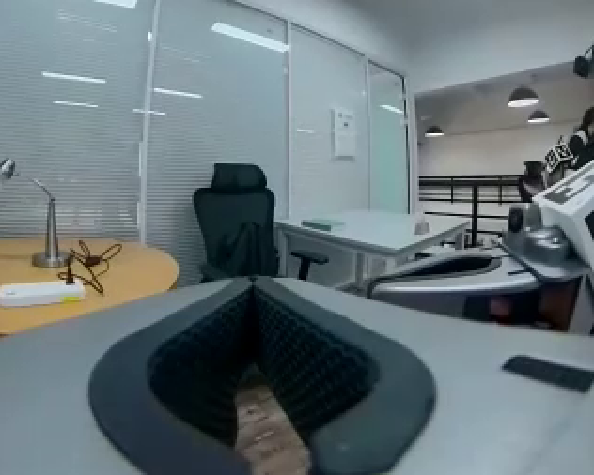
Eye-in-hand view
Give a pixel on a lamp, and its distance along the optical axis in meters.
51,237, 0.82 meters

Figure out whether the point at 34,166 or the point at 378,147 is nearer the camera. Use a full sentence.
Weighing the point at 378,147 against the point at 34,166 for camera distance, the nearer is the point at 34,166.

